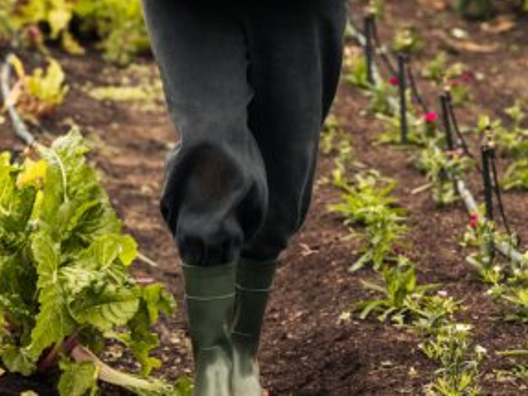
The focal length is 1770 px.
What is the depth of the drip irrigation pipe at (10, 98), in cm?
601.6
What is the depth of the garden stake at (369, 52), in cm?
689.5
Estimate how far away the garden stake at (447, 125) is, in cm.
544.5
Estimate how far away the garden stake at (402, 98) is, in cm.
600.0
